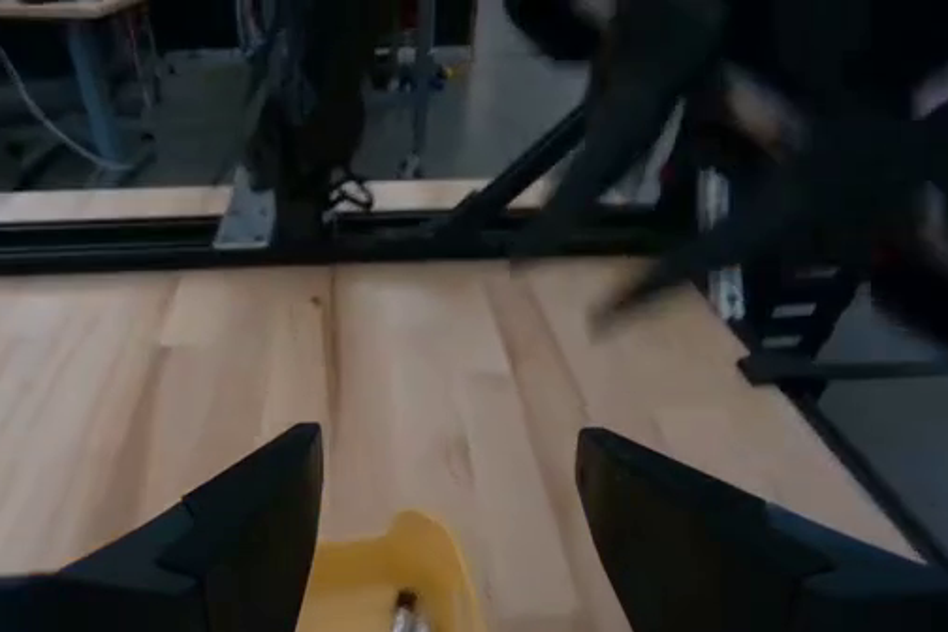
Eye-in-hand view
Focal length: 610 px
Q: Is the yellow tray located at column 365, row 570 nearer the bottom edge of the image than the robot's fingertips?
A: yes
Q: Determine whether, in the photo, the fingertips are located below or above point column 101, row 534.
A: above
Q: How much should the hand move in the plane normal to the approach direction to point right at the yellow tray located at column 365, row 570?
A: left: 2.5 centimeters / down: 16.5 centimeters
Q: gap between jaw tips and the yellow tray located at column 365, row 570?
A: about 23.4 centimeters
